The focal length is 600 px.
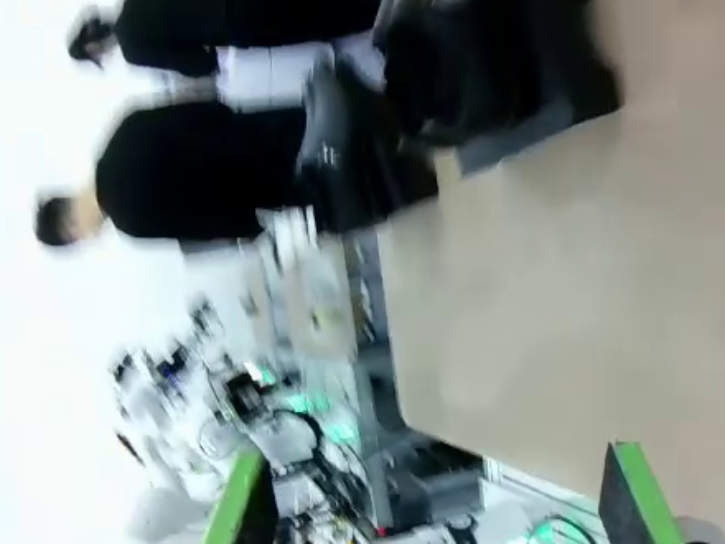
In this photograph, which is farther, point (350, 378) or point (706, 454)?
point (350, 378)

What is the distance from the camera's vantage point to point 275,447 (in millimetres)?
2074

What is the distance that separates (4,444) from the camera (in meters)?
3.255

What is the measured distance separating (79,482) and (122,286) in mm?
1290

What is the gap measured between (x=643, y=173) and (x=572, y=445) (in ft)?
1.027

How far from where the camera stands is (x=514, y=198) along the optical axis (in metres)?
0.682

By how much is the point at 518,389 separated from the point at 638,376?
225mm

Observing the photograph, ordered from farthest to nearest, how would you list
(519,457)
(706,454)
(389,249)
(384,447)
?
(384,447), (389,249), (519,457), (706,454)

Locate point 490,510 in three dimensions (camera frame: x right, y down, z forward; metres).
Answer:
(0.226, 0.430, 1.003)

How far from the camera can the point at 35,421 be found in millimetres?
3341

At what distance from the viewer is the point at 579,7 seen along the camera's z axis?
49.2 centimetres

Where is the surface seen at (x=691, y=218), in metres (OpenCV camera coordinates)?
(0.264, -0.046, 0.431)

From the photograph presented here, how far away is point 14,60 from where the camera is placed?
348.9 cm

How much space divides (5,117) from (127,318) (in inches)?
64.96

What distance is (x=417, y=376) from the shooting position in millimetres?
1035

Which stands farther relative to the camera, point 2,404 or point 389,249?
point 2,404

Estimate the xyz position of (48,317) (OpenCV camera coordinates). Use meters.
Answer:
(-2.012, 0.265, 3.455)

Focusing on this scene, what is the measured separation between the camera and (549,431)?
2.155 feet

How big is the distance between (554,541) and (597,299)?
540 mm

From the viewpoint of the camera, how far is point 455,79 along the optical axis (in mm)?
497

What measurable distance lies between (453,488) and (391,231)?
5.588 ft

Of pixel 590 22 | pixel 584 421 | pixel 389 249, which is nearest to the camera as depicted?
pixel 590 22
